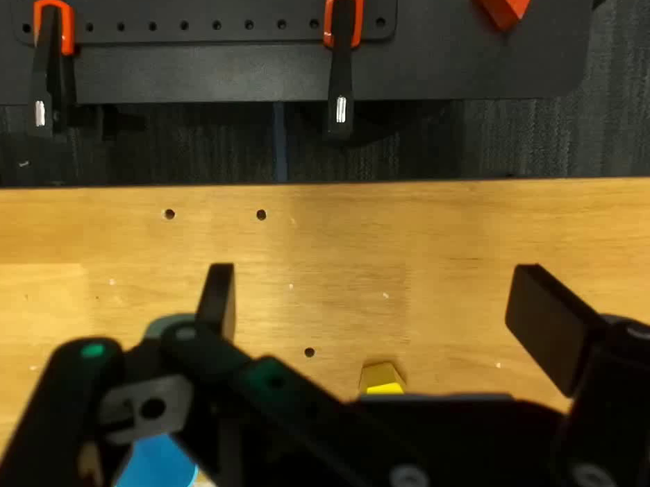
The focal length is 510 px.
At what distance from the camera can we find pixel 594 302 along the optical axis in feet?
1.483

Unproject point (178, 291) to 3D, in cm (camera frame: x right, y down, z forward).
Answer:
(-13.2, 4.3, 44.7)

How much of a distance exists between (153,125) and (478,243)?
98.8cm

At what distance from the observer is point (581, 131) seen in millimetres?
1203

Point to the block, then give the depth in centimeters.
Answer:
(381,379), 43.9 centimeters

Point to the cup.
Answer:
(157, 465)

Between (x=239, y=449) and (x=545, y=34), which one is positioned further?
(x=545, y=34)

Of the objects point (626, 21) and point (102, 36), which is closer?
point (102, 36)

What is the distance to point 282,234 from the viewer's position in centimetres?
43.9

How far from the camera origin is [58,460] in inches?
2.97

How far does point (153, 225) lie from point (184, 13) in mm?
177

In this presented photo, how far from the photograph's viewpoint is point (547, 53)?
1.371 feet

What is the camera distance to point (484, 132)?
120.6 cm

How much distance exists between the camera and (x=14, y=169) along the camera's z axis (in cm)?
122.1

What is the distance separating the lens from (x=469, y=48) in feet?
1.367

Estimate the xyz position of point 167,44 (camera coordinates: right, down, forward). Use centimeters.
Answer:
(-13.1, -16.5, 41.3)

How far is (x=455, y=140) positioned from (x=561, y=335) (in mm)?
1128

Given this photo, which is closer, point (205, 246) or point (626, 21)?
point (205, 246)
